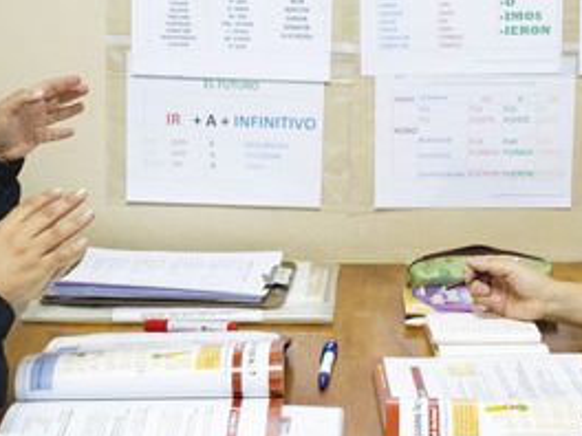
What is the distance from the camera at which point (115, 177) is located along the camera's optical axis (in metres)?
2.13

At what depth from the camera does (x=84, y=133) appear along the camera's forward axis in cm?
211

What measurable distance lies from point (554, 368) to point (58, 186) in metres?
1.01

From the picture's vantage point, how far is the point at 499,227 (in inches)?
82.5

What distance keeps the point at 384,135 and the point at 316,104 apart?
0.42 ft

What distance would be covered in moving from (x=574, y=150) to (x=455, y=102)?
0.22m

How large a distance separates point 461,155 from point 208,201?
0.45 meters

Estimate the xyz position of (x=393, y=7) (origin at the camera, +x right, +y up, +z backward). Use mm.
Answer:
(172, 352, -2017)

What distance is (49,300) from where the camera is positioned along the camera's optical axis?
6.08 feet

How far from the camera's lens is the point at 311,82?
205 cm

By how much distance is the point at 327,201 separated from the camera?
82.9 inches

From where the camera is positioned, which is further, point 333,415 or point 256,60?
point 256,60

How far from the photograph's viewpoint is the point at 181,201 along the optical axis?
2123 millimetres

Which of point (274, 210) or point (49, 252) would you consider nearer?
point (49, 252)

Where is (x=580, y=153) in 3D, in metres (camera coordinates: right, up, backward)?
(0.50, 0.11, -2.06)

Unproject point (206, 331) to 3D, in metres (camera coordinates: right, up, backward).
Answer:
(-0.12, -0.16, -1.66)

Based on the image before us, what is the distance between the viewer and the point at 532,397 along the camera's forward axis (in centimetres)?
140

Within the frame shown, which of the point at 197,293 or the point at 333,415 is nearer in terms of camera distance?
the point at 333,415

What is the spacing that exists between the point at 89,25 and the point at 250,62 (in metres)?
0.28

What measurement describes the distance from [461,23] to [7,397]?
1.00 meters

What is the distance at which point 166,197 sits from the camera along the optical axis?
6.97 feet
